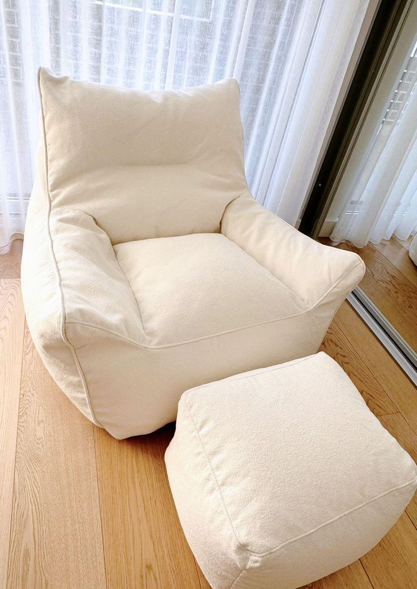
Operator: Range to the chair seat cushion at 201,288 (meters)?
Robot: Approx. 1.33 m
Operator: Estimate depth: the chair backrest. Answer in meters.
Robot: Approx. 1.51 m
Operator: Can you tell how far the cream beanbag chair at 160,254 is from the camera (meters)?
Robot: Approx. 1.45 m
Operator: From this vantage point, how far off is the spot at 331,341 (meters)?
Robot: Approx. 1.85 m
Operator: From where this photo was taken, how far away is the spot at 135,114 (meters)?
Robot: Approx. 1.47 m
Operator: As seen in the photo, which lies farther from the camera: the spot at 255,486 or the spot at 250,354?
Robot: The spot at 250,354
